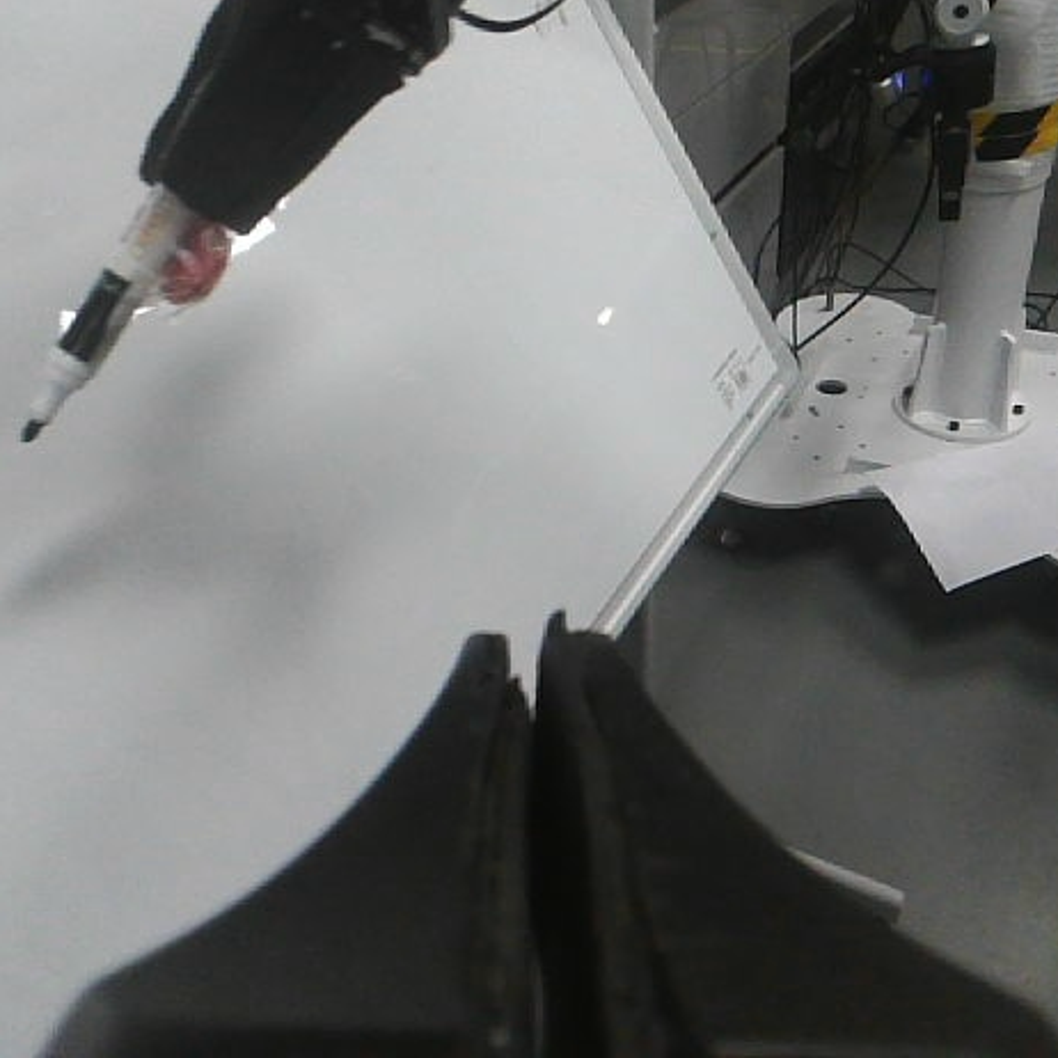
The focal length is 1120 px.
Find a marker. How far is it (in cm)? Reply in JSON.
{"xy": [163, 220], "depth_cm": 33.7}
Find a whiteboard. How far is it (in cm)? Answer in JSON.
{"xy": [122, 651], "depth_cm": 41.1}
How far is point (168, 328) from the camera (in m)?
0.46
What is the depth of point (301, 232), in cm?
51.2
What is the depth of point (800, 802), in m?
1.50
